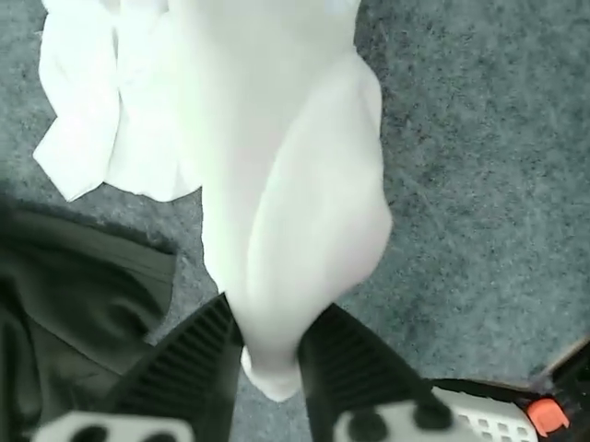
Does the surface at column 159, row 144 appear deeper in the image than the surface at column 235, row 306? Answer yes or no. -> yes
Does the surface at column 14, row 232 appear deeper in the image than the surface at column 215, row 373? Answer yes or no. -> yes
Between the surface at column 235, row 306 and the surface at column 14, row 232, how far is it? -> 0.184 meters
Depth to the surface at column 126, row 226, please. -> 0.239 meters
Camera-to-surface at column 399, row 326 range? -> 0.237 meters
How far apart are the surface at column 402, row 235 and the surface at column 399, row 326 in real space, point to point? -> 0.054 meters
